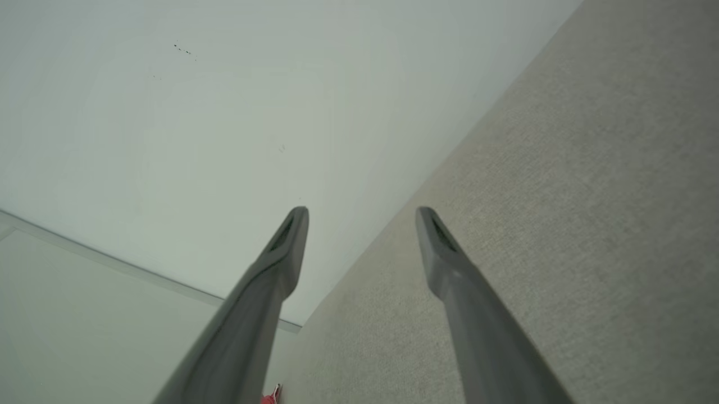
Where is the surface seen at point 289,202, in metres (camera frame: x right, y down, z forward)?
(-0.177, 0.008, 0.707)

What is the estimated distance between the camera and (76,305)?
791mm

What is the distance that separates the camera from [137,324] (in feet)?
2.717

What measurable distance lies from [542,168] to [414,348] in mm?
203

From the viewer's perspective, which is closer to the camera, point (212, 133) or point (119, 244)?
point (212, 133)

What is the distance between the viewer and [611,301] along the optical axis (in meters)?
0.144

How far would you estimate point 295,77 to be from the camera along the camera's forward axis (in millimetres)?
537

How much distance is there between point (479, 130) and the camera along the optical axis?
36.5 cm

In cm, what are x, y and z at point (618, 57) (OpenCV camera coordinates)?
(21.2, -11.6, 21.3)

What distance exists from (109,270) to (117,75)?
2.223ft

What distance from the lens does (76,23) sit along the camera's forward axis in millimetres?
504

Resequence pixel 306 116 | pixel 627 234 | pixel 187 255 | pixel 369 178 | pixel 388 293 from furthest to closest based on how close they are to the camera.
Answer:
pixel 187 255, pixel 369 178, pixel 306 116, pixel 388 293, pixel 627 234

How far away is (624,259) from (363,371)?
287mm

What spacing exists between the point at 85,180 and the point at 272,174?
540 mm

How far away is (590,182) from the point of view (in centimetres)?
18.5

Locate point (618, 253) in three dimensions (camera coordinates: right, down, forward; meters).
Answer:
(0.149, 0.031, 0.151)

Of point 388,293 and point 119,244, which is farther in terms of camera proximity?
point 119,244

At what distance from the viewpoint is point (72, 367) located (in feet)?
2.308

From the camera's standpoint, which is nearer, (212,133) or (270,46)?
(270,46)

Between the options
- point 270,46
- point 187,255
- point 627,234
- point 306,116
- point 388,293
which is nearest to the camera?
point 627,234

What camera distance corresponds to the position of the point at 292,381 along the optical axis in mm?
550

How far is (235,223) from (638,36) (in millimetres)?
824

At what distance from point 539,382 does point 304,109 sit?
58.3 cm
